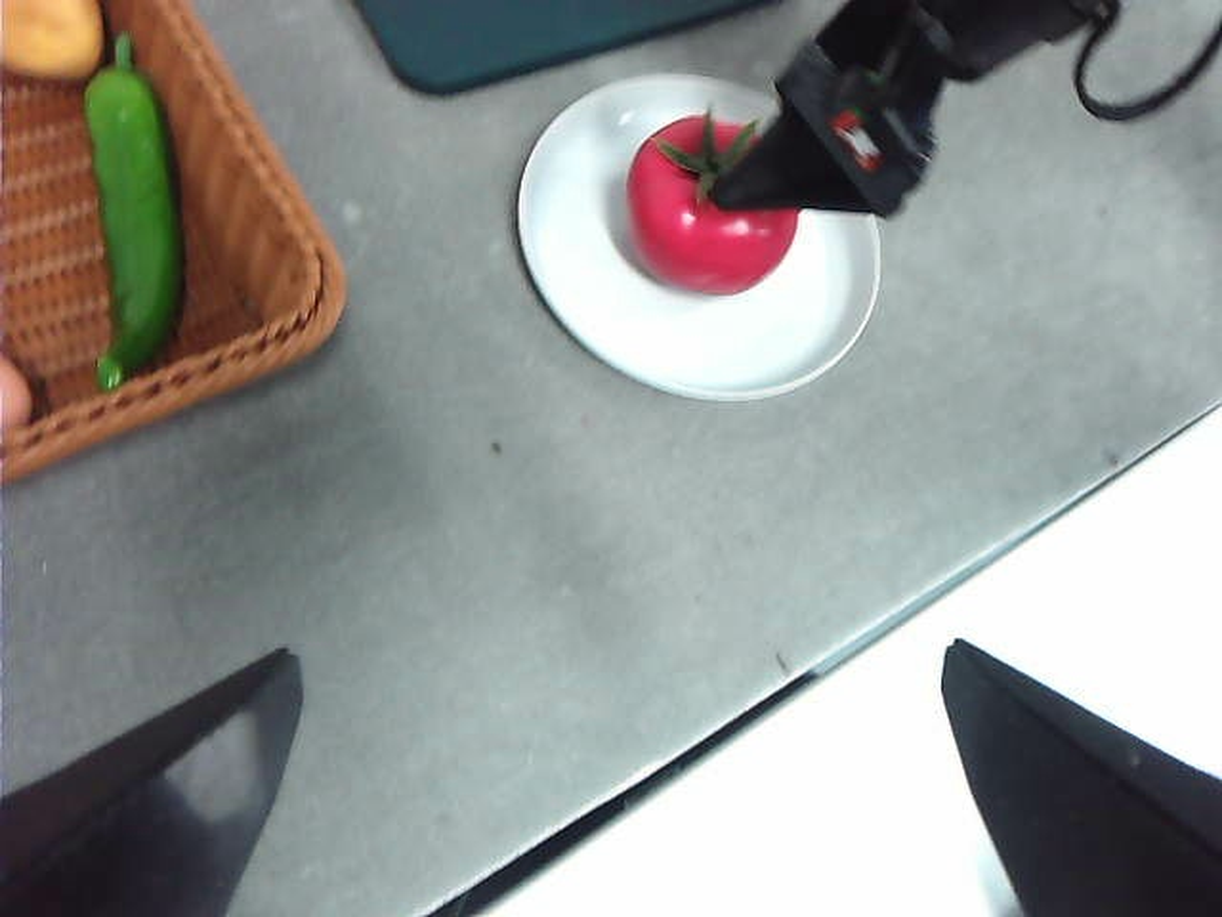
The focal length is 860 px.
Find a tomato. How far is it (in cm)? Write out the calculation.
Location: (697, 247)
Edge pixels: (663, 128), (745, 289)
Span in pixels = √((745 - 663)² + (289 - 128)²) = 181 px
Real span ≈ 8.4 cm
Distance from the camera = focal length × real span / span in pixels = 860 × 8.4 / 181 = 39.9 cm
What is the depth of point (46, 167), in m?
0.38
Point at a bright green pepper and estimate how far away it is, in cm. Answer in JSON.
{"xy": [142, 228], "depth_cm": 35.4}
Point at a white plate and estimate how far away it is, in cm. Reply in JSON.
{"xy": [760, 342], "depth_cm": 43.5}
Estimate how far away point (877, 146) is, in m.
0.34
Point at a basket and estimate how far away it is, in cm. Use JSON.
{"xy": [264, 272], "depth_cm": 35.6}
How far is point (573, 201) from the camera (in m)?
0.44
